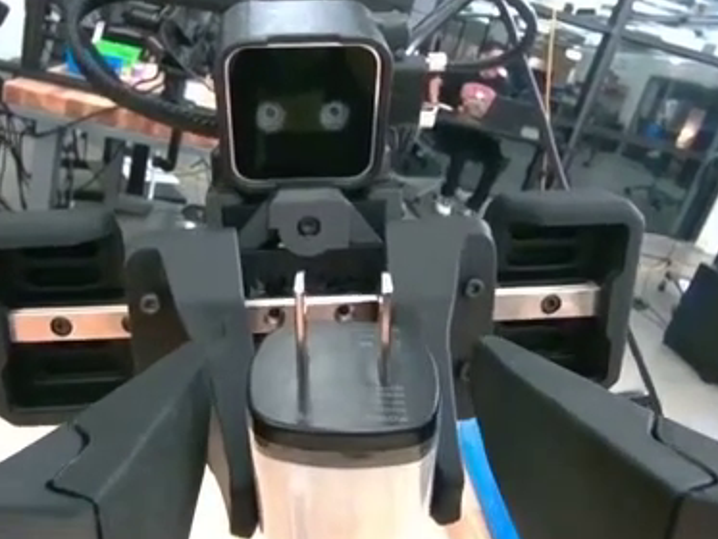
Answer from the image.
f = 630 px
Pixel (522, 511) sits 0.091 metres from the camera.
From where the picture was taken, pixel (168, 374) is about 0.088 metres away.
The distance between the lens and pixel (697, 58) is 5.071 metres.
